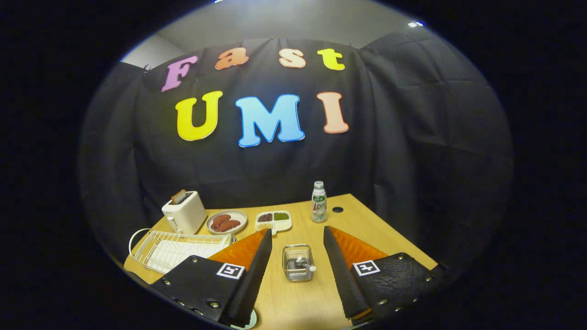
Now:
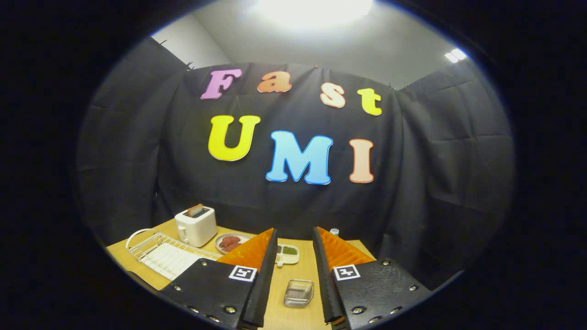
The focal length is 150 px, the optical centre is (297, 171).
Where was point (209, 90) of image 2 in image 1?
[169, 82]
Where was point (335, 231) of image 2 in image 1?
[321, 185]
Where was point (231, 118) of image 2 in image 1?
[194, 99]
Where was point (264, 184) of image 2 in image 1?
[239, 152]
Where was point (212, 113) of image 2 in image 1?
[174, 101]
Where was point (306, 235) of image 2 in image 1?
[295, 197]
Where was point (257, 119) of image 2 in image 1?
[220, 93]
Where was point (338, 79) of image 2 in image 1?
[295, 44]
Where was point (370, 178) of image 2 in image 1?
[345, 127]
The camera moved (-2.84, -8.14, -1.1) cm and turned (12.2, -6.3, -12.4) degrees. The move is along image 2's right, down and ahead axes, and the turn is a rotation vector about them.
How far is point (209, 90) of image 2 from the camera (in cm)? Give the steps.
In image 1: (169, 82)
Lens distortion: too large to triangulate
Estimated depth ≈ 76.7 cm
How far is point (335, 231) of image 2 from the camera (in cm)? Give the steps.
In image 1: (321, 185)
Lens distortion: too large to triangulate
Estimated depth ≈ 54.4 cm
